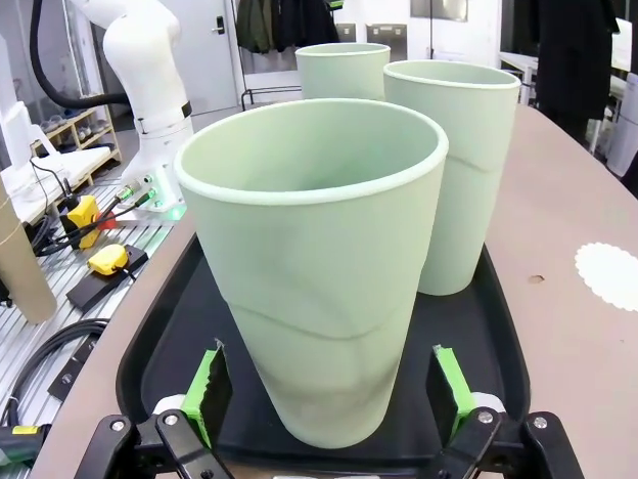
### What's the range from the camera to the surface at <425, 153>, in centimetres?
Approximately 11.9 cm

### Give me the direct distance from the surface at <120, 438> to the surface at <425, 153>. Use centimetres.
Approximately 12.8 cm

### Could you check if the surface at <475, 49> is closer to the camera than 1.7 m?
No

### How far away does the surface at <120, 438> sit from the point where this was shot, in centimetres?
Approximately 8.0 cm

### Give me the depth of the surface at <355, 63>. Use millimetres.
Approximately 279 mm

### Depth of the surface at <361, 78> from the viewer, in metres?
Approximately 0.287 m

